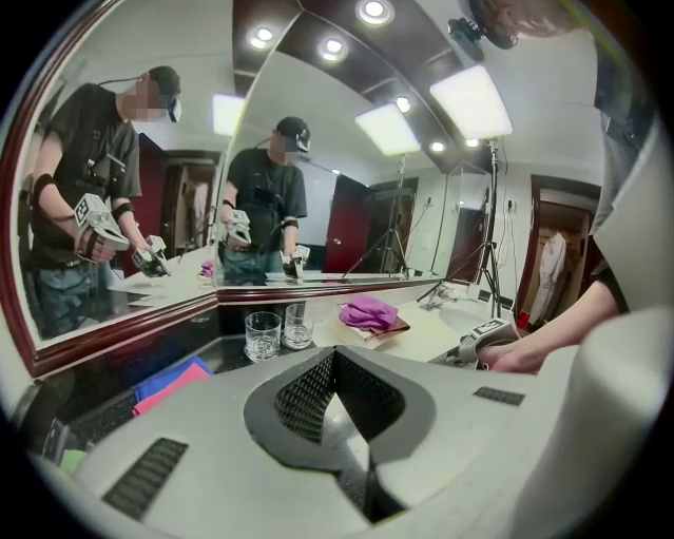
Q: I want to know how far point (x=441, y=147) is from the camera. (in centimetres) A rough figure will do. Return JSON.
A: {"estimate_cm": 93}
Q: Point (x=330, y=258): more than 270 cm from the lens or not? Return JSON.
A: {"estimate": false}
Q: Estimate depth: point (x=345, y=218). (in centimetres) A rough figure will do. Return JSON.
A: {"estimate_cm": 202}
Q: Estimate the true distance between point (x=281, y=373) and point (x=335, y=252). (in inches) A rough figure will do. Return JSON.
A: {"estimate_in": 79}
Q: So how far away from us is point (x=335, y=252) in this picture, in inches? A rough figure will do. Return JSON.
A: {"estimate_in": 81}
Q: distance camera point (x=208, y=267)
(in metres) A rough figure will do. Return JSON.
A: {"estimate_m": 0.28}
